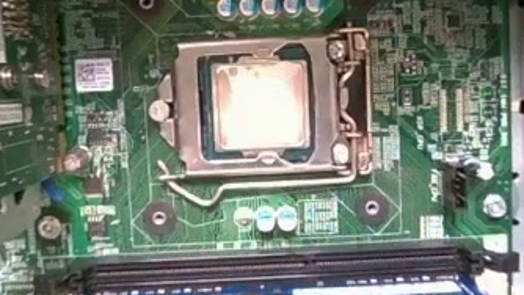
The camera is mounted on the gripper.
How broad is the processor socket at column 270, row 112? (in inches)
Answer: 2.0 in.
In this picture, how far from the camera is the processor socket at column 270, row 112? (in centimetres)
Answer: 21.1 cm.
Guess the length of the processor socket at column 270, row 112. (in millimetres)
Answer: 73 mm.
